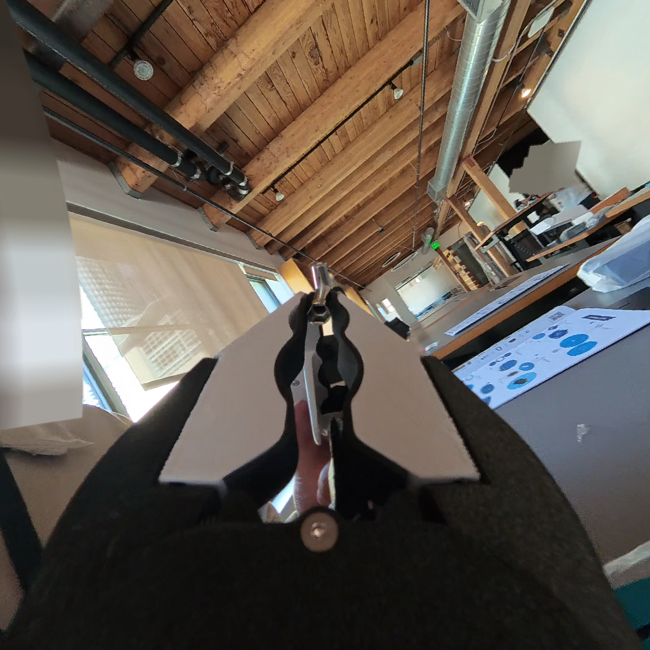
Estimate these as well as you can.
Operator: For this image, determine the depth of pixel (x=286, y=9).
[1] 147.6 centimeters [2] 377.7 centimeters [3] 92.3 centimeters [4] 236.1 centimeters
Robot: [4] 236.1 centimeters
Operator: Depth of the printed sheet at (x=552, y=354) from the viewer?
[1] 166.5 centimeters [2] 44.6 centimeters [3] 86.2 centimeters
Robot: [2] 44.6 centimeters
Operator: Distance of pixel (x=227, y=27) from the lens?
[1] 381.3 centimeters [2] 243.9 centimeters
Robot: [2] 243.9 centimeters
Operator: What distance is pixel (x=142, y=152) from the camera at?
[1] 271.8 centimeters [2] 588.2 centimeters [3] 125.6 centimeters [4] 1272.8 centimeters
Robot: [1] 271.8 centimeters
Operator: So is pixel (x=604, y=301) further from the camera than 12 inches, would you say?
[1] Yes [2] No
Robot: [1] Yes
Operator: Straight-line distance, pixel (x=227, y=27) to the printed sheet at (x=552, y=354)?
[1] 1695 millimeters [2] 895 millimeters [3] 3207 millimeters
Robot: [3] 3207 millimeters
